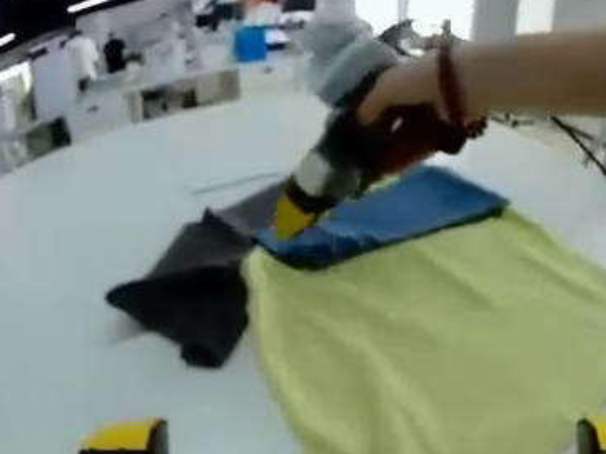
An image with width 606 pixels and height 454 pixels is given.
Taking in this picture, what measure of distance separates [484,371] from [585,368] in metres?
0.09

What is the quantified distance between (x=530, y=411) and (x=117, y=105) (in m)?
2.39

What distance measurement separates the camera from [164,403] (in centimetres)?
20.9

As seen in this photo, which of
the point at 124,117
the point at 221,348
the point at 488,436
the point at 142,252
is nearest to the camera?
the point at 488,436

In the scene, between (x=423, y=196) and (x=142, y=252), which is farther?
(x=423, y=196)

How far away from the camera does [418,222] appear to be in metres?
0.37

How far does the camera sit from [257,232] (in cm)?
37.1

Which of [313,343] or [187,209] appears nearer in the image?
[313,343]

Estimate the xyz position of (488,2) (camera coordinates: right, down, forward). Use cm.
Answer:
(213.9, -299.4, 341.8)

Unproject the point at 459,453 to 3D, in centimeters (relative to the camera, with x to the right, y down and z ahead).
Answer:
(8.7, 13.1, 16.0)

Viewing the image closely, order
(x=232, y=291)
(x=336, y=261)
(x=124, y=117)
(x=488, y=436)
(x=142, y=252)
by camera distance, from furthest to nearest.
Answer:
(x=124, y=117) → (x=142, y=252) → (x=336, y=261) → (x=232, y=291) → (x=488, y=436)

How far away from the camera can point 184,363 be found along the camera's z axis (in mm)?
238

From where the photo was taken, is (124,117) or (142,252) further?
(124,117)

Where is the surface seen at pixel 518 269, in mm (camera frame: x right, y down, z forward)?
(208, 38, 298)

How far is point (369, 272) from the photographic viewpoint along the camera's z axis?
1.010 ft

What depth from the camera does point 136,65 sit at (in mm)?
4365

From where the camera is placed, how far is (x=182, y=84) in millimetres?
4302

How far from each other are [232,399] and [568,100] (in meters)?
0.28

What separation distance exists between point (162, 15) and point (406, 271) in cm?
712.0

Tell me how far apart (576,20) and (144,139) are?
202.02 inches

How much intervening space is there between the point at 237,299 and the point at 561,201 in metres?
0.47

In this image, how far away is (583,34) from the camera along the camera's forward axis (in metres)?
0.14

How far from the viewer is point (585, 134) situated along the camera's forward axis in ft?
11.34
